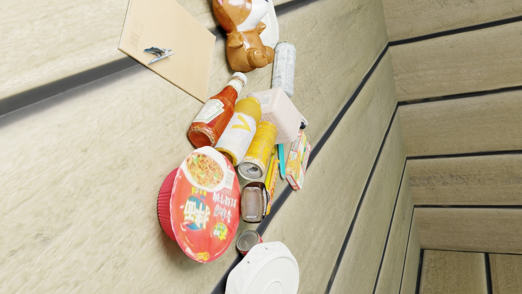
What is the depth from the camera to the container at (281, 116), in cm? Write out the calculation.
Edges: (262, 90), (293, 141)
Actual size parallel to the image plane ≈ 14.4 cm
Apparent size = √((293 − 262)² + (141 − 90)²) = 60 px
Focal length ≈ 370 px
Depth = focal length × actual size / apparent size = 370 × 14.4 / 60 = 88.8 cm
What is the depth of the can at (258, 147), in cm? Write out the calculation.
Edges: (273, 124), (247, 180)
Actual size parallel to the image plane ≈ 13.6 cm
Apparent size = √((273 − 247)² + (180 − 124)²) = 62 px
Depth = focal length × actual size / apparent size = 370 × 13.6 / 62 = 81.2 cm
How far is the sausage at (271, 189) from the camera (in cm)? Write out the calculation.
Edges: (278, 159), (265, 214)
Actual size parallel to the image plane ≈ 14.1 cm
Apparent size = √((278 − 265)² + (214 − 159)²) = 57 px
Depth = focal length × actual size / apparent size = 370 × 14.1 / 57 = 91.5 cm
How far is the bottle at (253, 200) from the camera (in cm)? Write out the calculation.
Edges: (255, 181), (255, 223)
Actual size parallel to the image plane ≈ 8.7 cm
Apparent size = 223 − 181 = 42 px
Depth = focal length × actual size / apparent size = 370 × 8.7 / 42 = 76.6 cm
